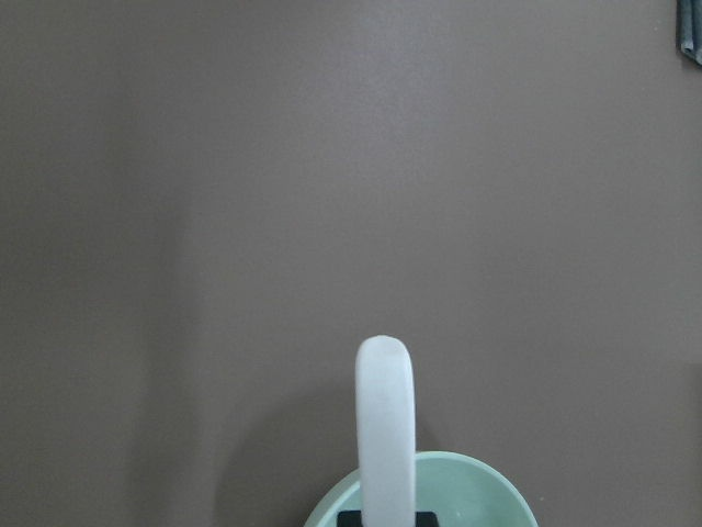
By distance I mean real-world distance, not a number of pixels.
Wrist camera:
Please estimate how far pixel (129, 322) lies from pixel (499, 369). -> 0.220 m
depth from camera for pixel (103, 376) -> 0.247 m
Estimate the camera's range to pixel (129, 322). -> 0.254 m
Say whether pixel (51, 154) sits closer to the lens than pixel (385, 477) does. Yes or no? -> no
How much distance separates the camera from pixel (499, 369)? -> 0.326 m
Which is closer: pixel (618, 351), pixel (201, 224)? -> pixel (201, 224)
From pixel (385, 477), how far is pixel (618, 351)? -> 0.300 m
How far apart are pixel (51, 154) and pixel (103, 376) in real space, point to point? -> 0.112 m
